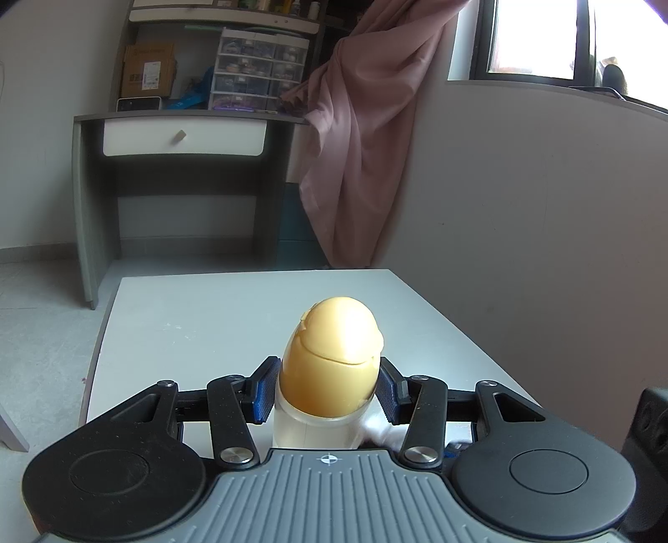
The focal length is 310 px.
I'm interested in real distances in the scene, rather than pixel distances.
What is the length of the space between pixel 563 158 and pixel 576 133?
73 mm

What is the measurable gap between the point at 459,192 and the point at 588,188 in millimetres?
414

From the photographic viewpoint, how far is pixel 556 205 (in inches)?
22.70

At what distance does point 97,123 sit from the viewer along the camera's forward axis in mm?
731

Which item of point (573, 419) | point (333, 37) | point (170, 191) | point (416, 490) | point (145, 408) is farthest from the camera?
point (170, 191)

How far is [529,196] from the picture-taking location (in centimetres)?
64.5

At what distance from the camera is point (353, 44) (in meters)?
0.93

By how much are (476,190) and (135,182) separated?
1.49m

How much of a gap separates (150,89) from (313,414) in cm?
148.2

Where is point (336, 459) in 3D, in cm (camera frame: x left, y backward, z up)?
(-0.1, -6.1, -3.7)

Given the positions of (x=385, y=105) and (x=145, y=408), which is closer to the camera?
(x=145, y=408)

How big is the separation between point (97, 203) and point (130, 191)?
0.35 meters

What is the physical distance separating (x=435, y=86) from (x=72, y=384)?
1.53m

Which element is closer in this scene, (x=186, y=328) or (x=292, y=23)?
(x=186, y=328)

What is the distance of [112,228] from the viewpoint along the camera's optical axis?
4.051ft

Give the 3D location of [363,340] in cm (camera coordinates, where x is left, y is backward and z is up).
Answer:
(-1.0, -10.9, -1.8)

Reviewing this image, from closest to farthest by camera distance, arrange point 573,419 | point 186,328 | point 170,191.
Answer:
point 186,328 < point 573,419 < point 170,191

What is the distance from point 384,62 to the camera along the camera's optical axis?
0.89 meters

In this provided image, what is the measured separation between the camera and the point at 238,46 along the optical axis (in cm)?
94.9

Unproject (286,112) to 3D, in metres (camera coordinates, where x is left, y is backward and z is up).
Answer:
(0.194, -1.149, 0.736)

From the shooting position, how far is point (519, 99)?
0.61 meters

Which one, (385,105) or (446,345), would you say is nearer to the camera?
(446,345)

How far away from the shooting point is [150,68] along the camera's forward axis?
3.010 ft
